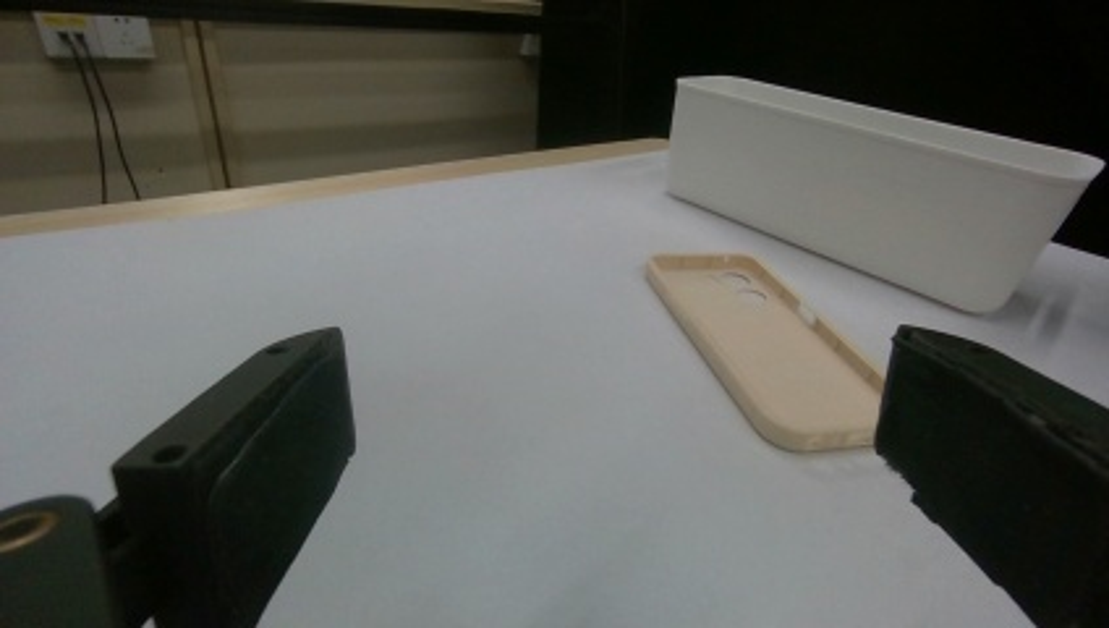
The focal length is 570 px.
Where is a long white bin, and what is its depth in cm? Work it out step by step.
Pixel: (929, 202)
Edges: (670, 153), (1048, 237)
Size in the image = sqrt((1048 - 670)**2 + (237 - 153)**2) = 387 px
True size ~ 25.4 cm
Distance from the camera = focal length * true size / size in the image = 570 * 25.4 / 387 = 37.4 cm
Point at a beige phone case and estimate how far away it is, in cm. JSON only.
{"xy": [801, 385], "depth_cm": 27.6}
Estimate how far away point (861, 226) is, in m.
0.384
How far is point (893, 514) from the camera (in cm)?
21.4
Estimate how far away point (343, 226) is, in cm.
37.1
